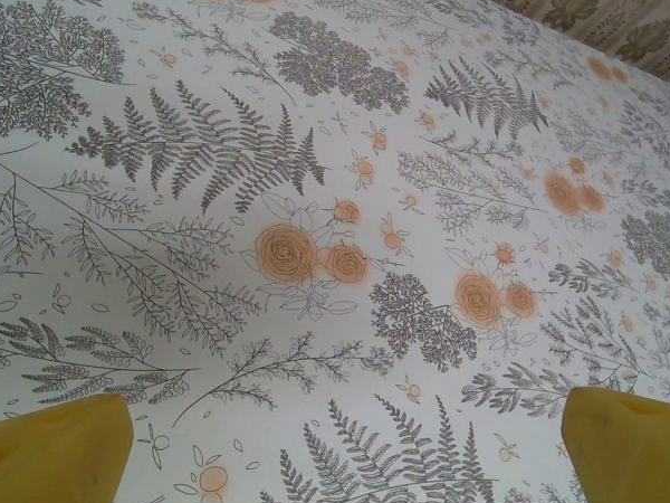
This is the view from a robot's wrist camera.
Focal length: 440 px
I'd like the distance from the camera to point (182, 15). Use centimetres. The picture puts point (182, 15) at a depth of 31.9 cm.
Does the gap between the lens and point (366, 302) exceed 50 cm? No.
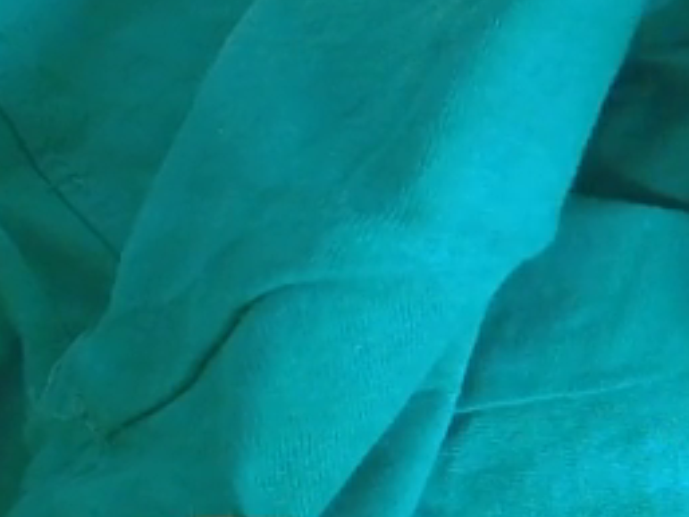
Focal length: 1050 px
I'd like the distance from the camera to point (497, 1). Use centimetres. The picture puts point (497, 1) at a depth of 11.3 cm.
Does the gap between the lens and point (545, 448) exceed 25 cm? No.
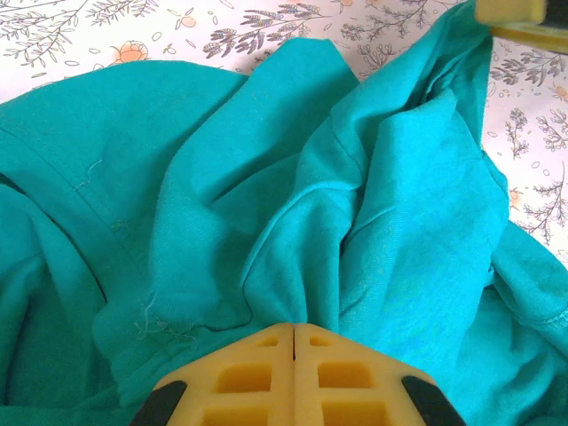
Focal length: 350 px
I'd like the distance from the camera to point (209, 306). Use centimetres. The picture puts point (209, 306) at a depth of 12.9 cm.
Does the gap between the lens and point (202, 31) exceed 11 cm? Yes.
